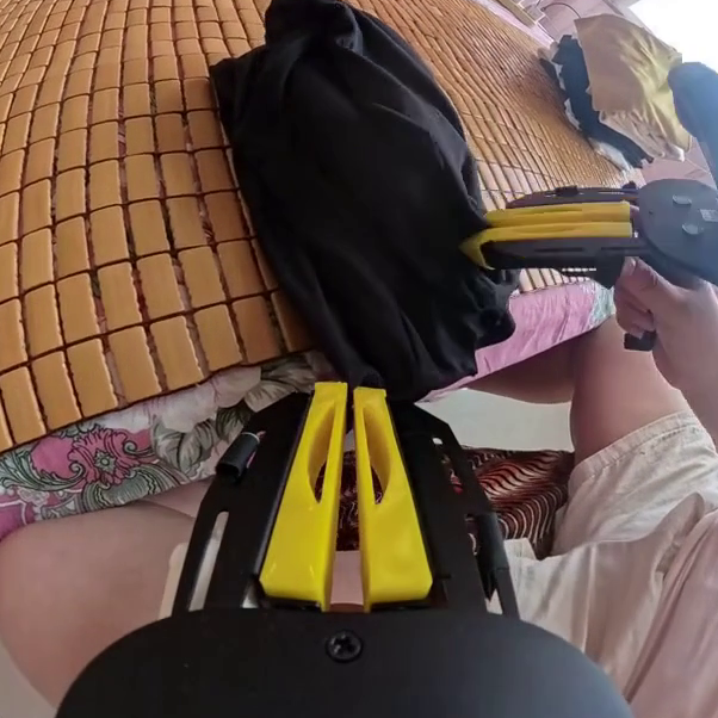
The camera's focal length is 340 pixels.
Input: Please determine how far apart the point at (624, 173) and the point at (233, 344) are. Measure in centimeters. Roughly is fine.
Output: about 148cm
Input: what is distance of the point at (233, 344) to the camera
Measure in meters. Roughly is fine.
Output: about 0.25m
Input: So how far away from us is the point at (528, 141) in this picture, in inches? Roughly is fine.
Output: about 23in
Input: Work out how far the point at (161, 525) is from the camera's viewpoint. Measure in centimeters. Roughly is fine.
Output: about 25cm
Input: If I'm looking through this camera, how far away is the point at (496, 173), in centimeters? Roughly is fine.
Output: about 48cm
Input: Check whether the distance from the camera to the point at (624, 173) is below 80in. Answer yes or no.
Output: yes
